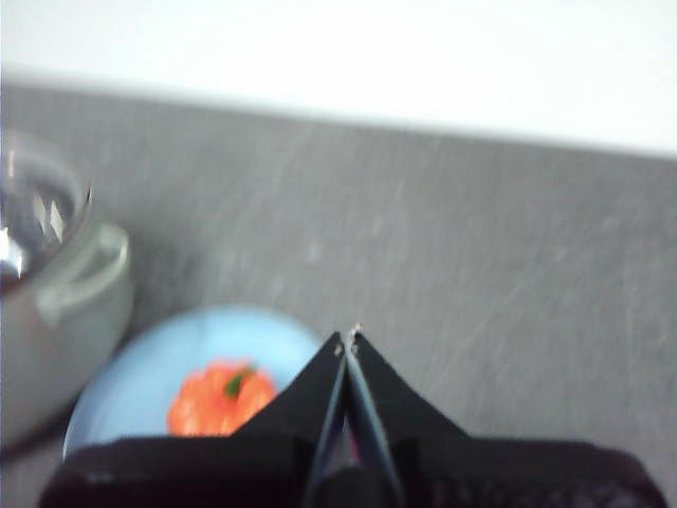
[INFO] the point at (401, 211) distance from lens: 59.9 centimeters
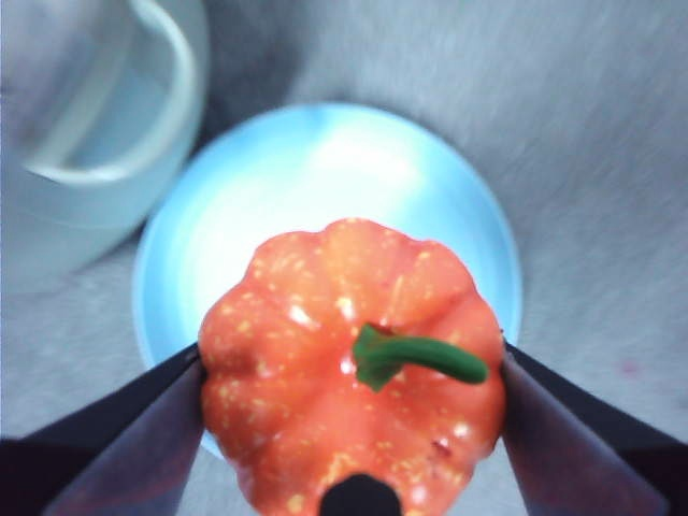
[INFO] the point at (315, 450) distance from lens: 9.0 centimeters
